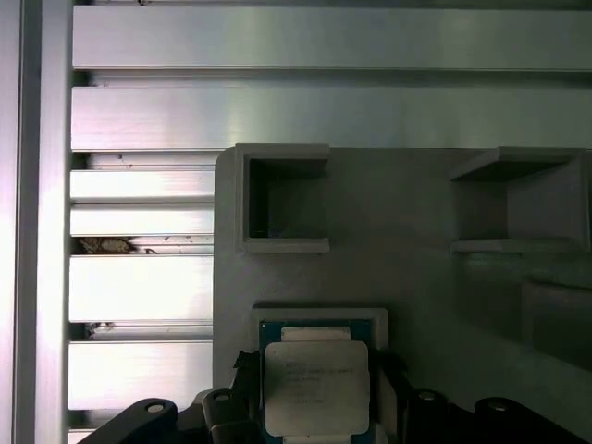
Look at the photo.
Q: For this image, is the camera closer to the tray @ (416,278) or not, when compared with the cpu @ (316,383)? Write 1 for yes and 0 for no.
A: 0
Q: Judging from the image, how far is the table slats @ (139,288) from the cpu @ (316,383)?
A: 9.1 cm.
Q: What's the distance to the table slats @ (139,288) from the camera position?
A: 16.9 cm.
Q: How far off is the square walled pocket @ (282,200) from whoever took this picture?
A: 16.7 cm.
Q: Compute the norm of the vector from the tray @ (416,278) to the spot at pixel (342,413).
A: 6.6 cm.
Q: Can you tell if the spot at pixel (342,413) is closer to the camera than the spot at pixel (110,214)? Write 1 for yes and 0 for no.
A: 1
